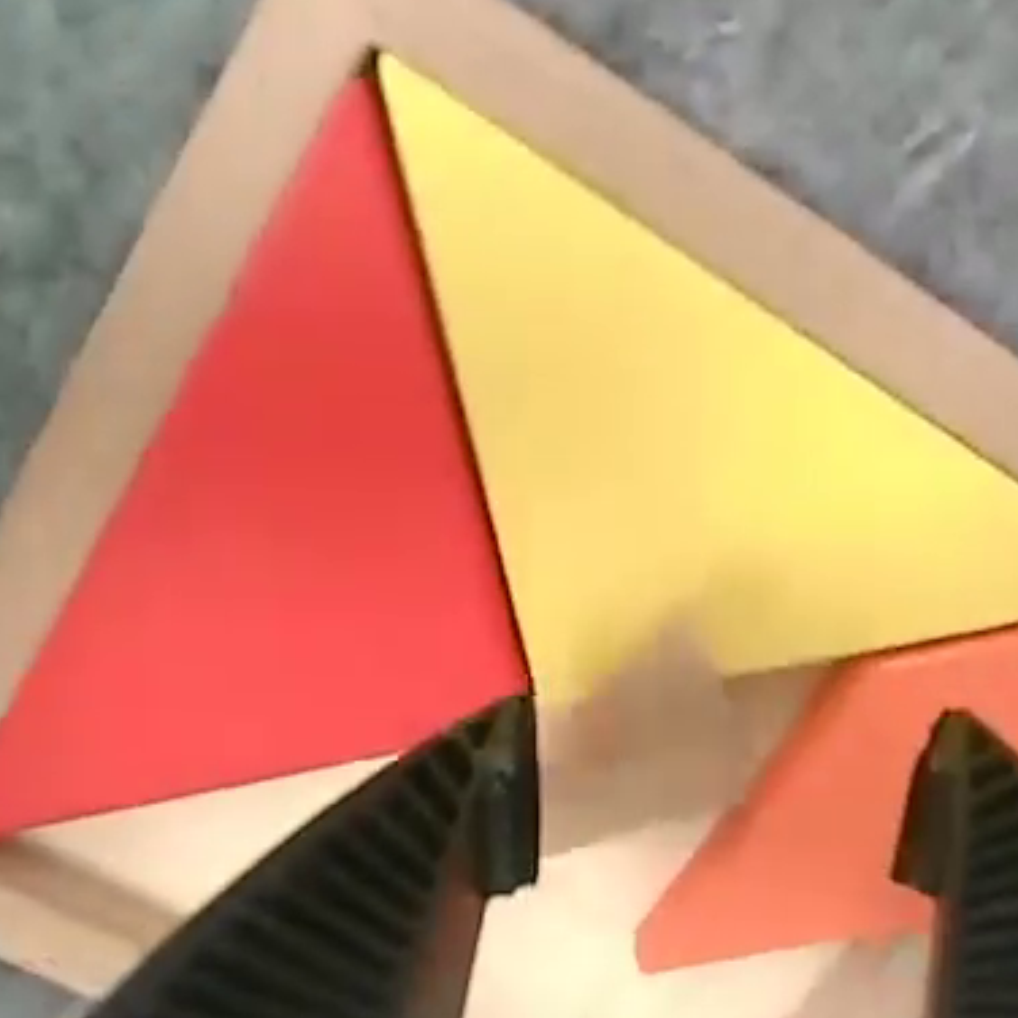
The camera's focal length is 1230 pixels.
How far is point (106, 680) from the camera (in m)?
0.137
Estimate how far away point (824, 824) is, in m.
0.144
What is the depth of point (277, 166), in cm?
11.9
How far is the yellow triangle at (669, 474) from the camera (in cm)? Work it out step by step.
Actual size ≈ 4.7 cm
Edges: (533, 675), (777, 317)
Size in the image = √((777 - 533)² + (675 - 317)²) = 433 px
Distance from the camera = focal length · actual size / size in the image = 1230 · 4.7 / 433 = 13.4 cm
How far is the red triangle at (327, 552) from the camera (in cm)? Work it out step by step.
Actual size ≈ 4.5 cm
Edges: (144, 454), (521, 656)
Size in the image = √((521 - 144)² + (656 - 454)²) = 428 px
Distance from the camera = focal length · actual size / size in the image = 1230 · 4.5 / 428 = 12.9 cm
